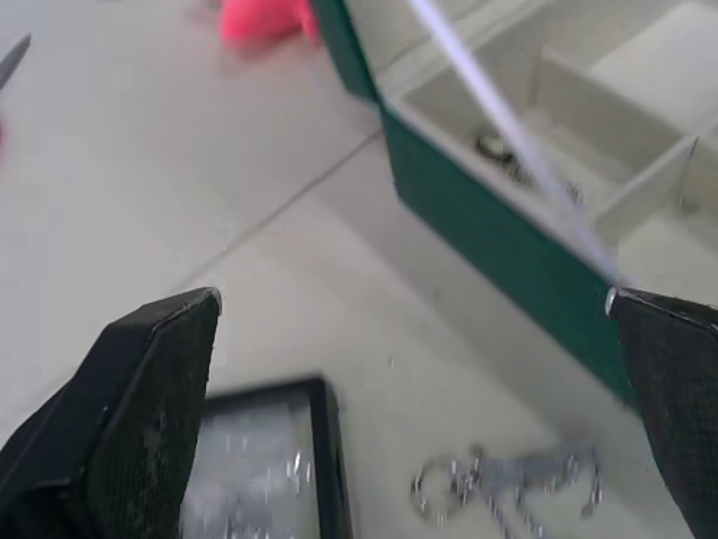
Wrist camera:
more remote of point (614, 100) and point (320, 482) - point (614, 100)
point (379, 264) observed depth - 255 millimetres
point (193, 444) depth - 85 millimetres
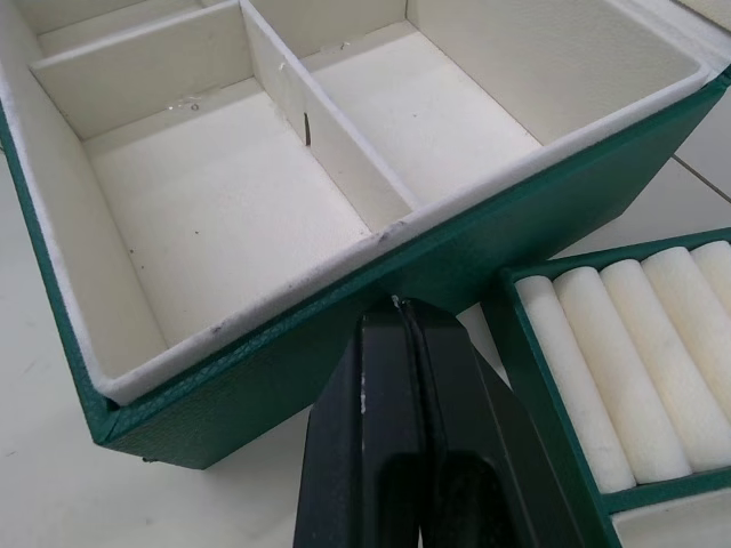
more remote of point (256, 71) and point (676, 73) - point (256, 71)
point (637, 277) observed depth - 136 millimetres
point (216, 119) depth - 187 millimetres
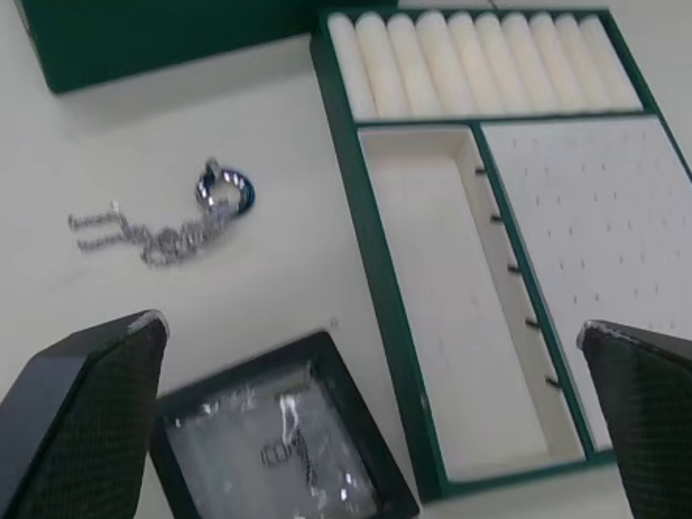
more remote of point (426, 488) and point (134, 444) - point (426, 488)
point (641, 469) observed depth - 87 millimetres
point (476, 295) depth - 241 millimetres
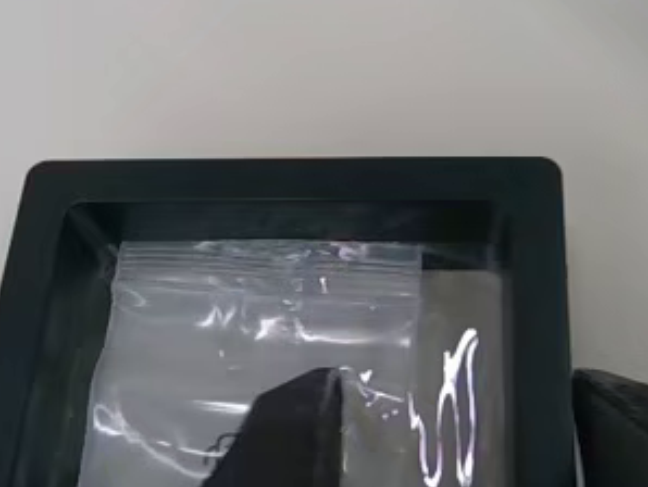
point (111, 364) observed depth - 116 millimetres
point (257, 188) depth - 112 millimetres
